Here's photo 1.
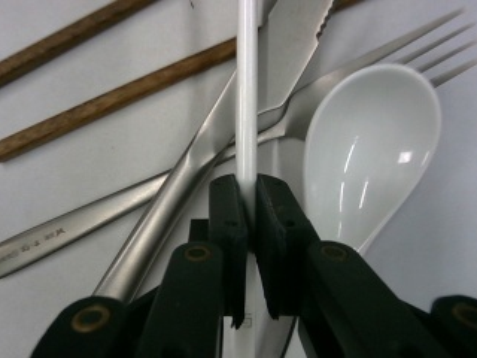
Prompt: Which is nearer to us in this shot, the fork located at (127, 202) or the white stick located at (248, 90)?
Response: The white stick

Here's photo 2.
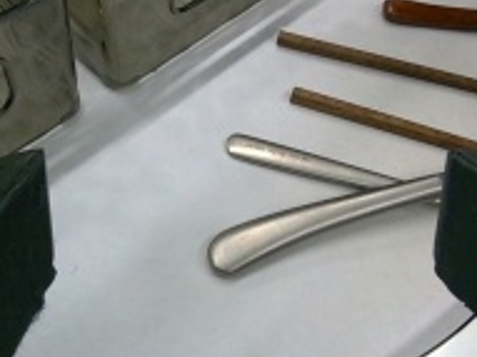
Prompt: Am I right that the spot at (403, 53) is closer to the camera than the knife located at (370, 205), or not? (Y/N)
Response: N

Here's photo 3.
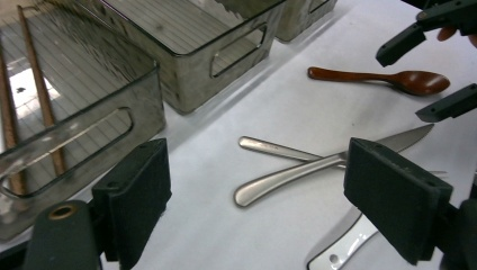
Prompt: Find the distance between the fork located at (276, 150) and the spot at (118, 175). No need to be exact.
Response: 182 mm

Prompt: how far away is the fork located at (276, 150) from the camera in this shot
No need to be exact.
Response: 238 mm

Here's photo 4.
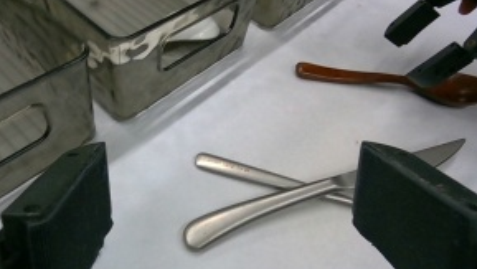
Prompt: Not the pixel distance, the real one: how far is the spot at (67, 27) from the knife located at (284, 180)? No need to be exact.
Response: 171 mm

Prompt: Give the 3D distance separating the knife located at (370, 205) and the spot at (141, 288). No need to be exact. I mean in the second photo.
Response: 103 mm

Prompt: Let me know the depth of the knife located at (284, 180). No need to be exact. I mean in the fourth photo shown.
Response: 256 mm

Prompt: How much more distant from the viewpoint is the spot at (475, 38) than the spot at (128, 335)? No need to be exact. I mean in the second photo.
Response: 115 mm

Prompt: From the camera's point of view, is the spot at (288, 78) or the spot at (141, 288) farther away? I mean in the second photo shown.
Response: The spot at (288, 78)

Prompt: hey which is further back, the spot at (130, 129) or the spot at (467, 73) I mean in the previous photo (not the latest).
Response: The spot at (467, 73)

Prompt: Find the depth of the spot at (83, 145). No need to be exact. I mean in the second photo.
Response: 244 mm

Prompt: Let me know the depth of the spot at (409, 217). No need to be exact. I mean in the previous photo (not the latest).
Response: 69 mm

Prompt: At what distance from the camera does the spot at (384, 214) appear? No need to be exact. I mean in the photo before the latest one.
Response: 78 mm

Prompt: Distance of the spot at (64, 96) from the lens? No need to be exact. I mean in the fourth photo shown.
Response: 190 mm

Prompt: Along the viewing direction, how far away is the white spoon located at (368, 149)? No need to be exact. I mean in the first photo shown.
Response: 112 mm

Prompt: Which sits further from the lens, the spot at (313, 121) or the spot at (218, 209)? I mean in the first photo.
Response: The spot at (313, 121)

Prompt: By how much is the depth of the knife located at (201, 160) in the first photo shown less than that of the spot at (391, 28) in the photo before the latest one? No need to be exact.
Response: 284 mm

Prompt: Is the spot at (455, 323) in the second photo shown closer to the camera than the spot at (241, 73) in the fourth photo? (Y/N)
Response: Y

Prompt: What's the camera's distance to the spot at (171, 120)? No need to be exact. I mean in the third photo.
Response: 242 mm

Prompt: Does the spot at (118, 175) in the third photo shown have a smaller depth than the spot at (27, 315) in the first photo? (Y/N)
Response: Y

